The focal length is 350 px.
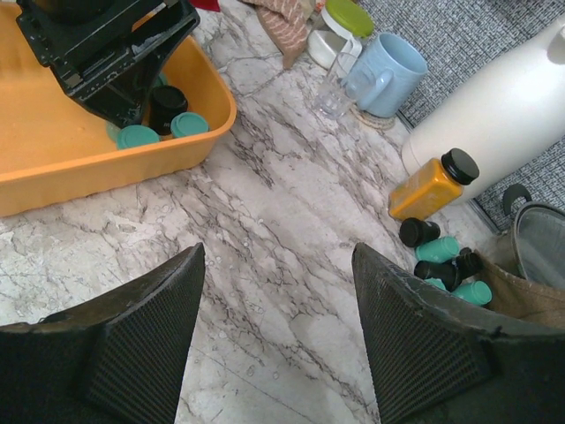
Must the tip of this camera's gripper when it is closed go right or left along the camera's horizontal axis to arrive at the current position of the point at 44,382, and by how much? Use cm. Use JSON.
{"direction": "left", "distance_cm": 3.2}

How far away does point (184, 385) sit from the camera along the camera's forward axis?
25.1cm

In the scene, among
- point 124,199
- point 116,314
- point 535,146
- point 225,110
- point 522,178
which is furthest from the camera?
point 522,178

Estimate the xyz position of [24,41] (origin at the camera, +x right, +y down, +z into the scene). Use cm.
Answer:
(-22.4, -14.9, 29.6)

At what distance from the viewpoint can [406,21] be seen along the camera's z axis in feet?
1.955

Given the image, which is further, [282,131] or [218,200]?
[282,131]

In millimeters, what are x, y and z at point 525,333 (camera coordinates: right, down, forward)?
(40, 20, 57)

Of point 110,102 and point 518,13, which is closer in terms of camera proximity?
point 110,102

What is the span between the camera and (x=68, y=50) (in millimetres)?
206

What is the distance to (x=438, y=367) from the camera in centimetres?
6.8

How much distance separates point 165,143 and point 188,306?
0.588 ft

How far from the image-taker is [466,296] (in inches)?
15.39

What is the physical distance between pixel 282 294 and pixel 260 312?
2.8cm

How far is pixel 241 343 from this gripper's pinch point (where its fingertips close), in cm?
16.4

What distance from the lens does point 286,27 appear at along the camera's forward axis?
534 millimetres

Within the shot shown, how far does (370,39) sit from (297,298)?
52.2 centimetres

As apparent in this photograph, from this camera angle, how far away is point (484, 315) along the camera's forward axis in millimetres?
76

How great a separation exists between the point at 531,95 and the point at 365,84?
7.70 inches

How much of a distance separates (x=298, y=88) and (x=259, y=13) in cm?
15.7

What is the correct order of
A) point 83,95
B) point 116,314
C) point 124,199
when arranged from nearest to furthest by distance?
point 116,314
point 83,95
point 124,199

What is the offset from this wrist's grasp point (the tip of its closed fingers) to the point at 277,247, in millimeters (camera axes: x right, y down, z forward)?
(-1, 16, 199)

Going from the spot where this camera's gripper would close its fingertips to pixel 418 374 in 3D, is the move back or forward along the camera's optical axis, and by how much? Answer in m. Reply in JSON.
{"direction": "back", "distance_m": 0.071}

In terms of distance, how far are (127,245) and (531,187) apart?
0.585m

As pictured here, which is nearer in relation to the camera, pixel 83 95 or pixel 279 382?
pixel 83 95

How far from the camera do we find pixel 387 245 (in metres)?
0.419

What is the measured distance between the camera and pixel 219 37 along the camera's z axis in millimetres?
483

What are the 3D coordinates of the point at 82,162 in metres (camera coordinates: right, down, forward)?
(-0.135, -0.035, 0.231)
